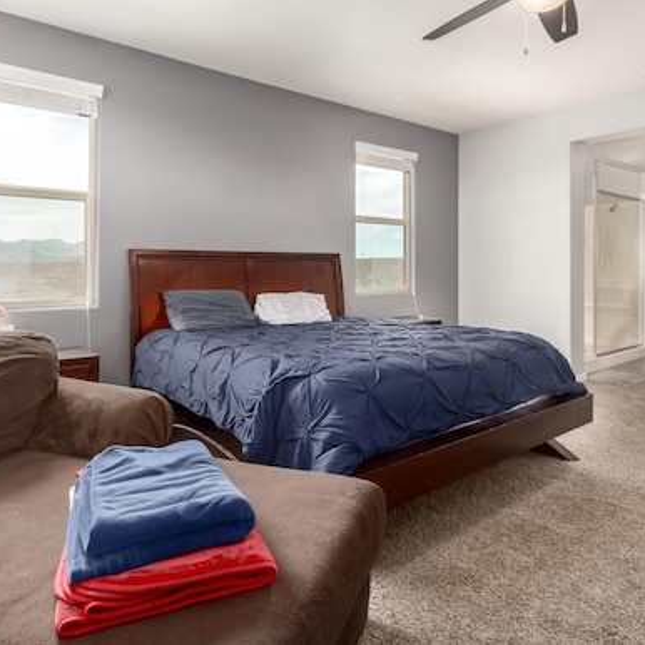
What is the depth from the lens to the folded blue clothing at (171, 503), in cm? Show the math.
Edges: (63, 553), (252, 505)
Actual size across the view ≈ 36.9 cm
Apparent size = √((252 − 63)² + (553 − 505)²) = 195 px
Focal length ≈ 510 px
Depth = focal length × actual size / apparent size = 510 × 36.9 / 195 = 96.5 cm
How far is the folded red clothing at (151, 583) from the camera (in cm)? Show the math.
Edges: (54, 597), (277, 569)
Actual size across the view ≈ 38.4 cm
Apparent size = √((277 − 54)² + (597 − 569)²) = 225 px
Depth = focal length × actual size / apparent size = 510 × 38.4 / 225 = 87.0 cm
